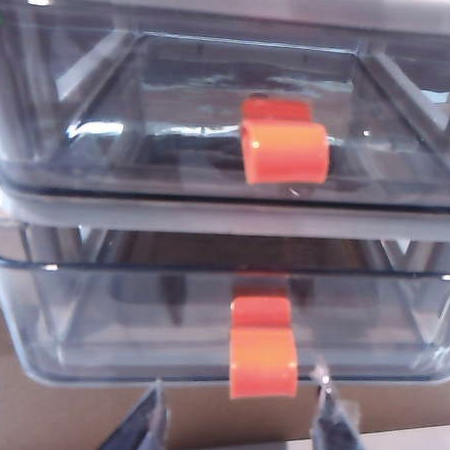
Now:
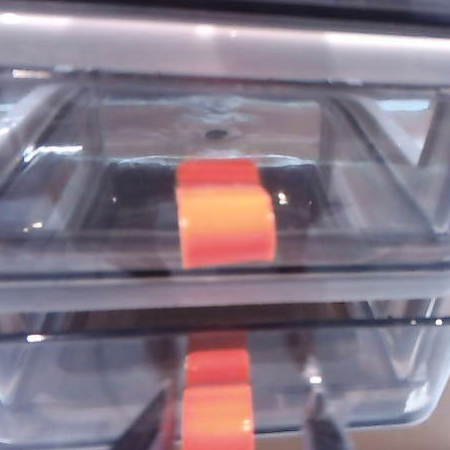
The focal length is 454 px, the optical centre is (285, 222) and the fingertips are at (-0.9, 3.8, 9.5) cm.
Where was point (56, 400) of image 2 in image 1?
[108, 330]
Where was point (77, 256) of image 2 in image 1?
[143, 178]
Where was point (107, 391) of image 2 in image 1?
[156, 326]
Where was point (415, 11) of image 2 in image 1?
out of view
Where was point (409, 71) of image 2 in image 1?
[446, 24]
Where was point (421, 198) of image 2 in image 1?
[448, 158]
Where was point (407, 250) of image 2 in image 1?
[436, 195]
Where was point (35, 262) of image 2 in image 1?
[103, 182]
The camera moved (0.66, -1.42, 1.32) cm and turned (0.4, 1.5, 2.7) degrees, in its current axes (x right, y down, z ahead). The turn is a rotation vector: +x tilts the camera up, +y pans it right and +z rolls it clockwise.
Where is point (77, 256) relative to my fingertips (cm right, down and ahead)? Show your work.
Same point in image 1: (143, 178)
Lens distortion: small
With the camera's turn undone = (143, 178) rotated by (-0.4, -1.5, -2.7) degrees = (128, 188)
Parallax in y = 188 − 256 = -68 px
Pixels from centre = 188 − 222 = -34 px
Depth = (focal length × move down − pixels from centre × move ahead) ÷ parallax = (454 × (-1.42) − (-34) × 1.32) ÷ (-68) = (-644.68 − (-44.88)) ÷ (-68) = -599.8 ÷ (-68) = 8.8 cm
Right of the camera = (x − centre x) × depth ÷ focal length = (77 − 285) × 8.8 ÷ 454 = -4.0 cm
Down from the camera = (y − centre y) × depth ÷ focal length = (256 − 222) × 8.8 ÷ 454 = 0.7 cm
Offset = (right, down, depth) − fingertips = (-4.0, 0.7, 8.8) − (-0.9, 3.8, 9.5) = (-3.1, -3.1, -0.7) cm
Between the fingers? no
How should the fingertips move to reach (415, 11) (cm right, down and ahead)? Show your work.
Same point in image 1: out of view, so can't triangulate
Depth by eye ≈ 8.0 cm
Right of the camera = (x − centre x) × depth ÷ focal length = (415 − 285) × 8.0 ÷ 454 = 2.3 cm
Down from the camera = (y − centre y) × depth ÷ focal length = (11 − 222) × 8.0 ÷ 454 = -3.7 cm
Offset = (right, down, depth) − fingertips = (2.3, -3.7, 8.0) − (-0.9, 3.8, 9.5) = (3.2, -7.5, -1.5) cm
Between the fingers? no
